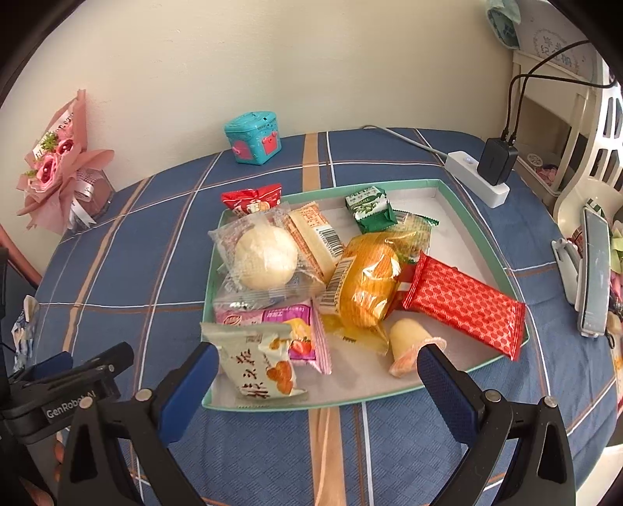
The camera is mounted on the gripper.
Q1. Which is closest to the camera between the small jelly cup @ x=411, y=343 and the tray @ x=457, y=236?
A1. the small jelly cup

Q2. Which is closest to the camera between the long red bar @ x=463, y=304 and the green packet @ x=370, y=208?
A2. the long red bar

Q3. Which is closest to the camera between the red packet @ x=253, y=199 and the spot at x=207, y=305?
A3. the spot at x=207, y=305

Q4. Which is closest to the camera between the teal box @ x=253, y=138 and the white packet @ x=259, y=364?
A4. the white packet

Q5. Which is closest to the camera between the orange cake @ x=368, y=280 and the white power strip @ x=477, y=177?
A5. the orange cake

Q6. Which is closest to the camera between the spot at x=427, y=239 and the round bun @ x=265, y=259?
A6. the round bun @ x=265, y=259

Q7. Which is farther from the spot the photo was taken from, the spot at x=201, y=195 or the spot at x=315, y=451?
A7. the spot at x=201, y=195

